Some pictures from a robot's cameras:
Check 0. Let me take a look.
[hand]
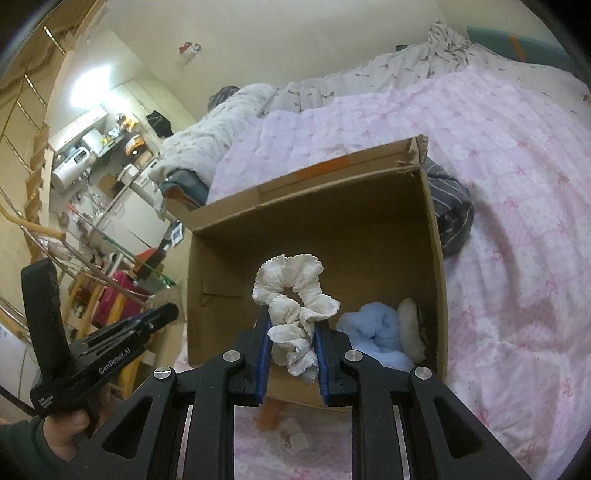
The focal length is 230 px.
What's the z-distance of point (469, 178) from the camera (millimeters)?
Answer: 251 millimeters or so.
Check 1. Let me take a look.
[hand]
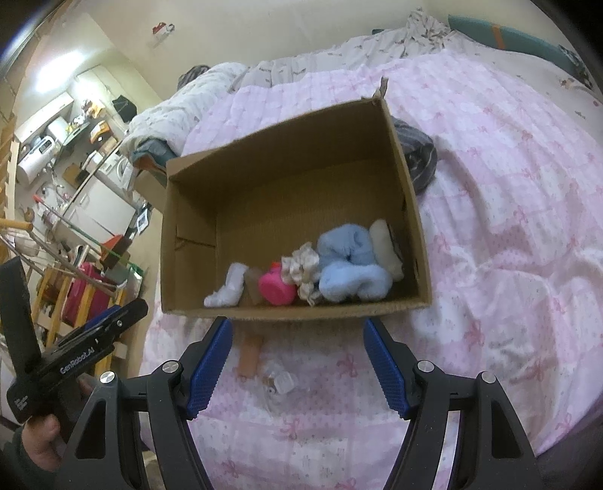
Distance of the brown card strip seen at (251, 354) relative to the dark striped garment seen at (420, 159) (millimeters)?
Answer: My estimate is 320 millimeters.
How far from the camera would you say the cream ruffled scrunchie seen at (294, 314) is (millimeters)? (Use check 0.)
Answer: The camera is 108 millimeters from the cream ruffled scrunchie seen at (294, 314).
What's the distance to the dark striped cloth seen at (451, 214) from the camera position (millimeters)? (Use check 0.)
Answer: I'd say 217 millimeters.
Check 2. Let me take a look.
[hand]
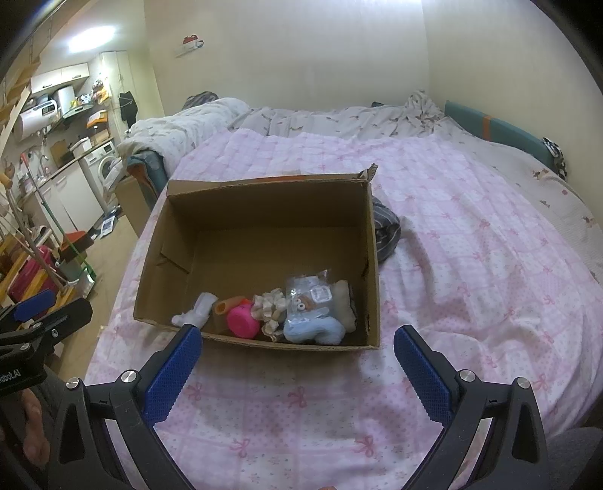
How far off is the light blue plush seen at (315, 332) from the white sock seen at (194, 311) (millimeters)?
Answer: Close to 178 millimeters.
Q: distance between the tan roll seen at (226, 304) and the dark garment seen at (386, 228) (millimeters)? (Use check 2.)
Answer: Somewhere around 260 millimeters.
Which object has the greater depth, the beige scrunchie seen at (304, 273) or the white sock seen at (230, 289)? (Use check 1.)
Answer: That's the white sock.
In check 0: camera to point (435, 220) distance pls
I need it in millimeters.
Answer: 131 millimeters, roughly.
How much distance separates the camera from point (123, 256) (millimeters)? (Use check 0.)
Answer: It's about 1943 millimeters away.
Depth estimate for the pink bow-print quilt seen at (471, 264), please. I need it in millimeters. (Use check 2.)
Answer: 298 millimeters.
